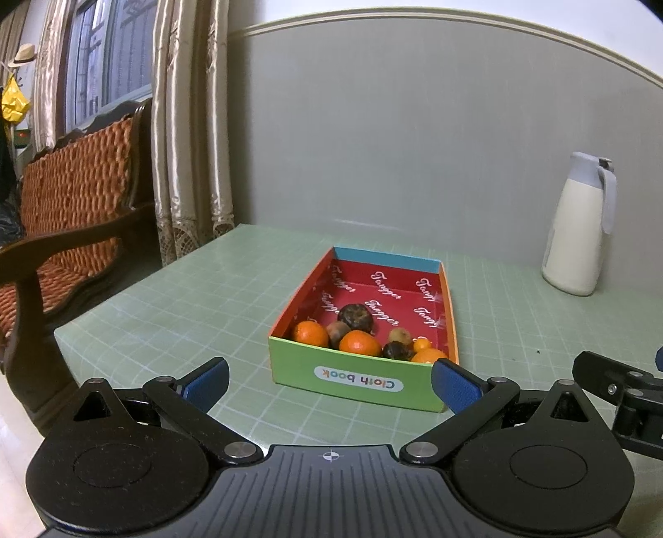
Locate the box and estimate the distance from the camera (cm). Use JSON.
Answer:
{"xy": [356, 378], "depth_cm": 25.7}

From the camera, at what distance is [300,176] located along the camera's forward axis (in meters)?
0.72

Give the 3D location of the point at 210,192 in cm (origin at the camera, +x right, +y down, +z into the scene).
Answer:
(-31.1, -24.3, 74.0)

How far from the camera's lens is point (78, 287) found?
0.62 metres

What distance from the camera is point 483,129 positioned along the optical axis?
1.726 feet

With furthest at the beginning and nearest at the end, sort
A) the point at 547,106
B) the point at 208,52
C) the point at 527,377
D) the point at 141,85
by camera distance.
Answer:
the point at 141,85, the point at 208,52, the point at 547,106, the point at 527,377

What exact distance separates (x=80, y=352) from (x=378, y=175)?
0.65 meters

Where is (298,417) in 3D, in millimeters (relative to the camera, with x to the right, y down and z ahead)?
(-28, 115, 251)

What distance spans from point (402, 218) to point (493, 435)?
0.65 m

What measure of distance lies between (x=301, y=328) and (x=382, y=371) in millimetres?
100

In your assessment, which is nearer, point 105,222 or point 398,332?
point 398,332

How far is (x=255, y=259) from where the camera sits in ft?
1.85

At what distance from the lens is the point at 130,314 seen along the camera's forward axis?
37.6 centimetres

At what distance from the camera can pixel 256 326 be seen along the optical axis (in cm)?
37.3

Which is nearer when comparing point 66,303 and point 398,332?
point 398,332

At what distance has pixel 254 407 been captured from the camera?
0.849 feet

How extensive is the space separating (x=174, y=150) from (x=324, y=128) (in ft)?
1.20

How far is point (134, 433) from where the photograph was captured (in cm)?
5.7
